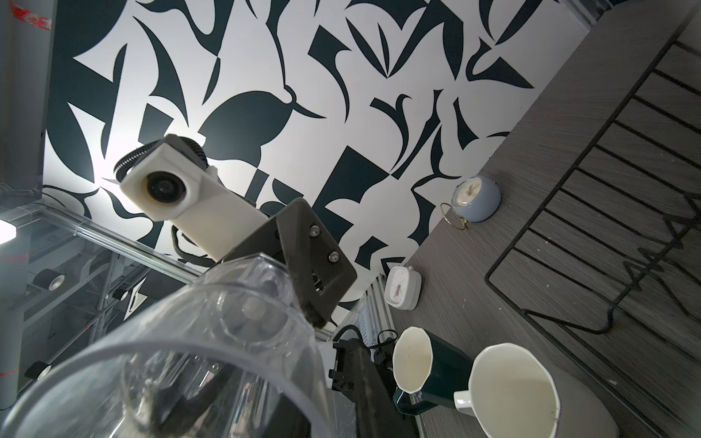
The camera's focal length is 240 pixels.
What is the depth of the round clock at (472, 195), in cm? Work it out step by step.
Real size ≈ 8.7 cm
Opposite edges: (461, 184), (491, 214)
Size in pixels = √((491 − 461)² + (214 − 184)²) = 42 px
Distance = focal length × real size / size in pixels = 240 × 8.7 / 42 = 49.7 cm
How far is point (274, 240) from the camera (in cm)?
16.1
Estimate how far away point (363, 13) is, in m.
0.513
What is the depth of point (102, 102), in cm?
57.1
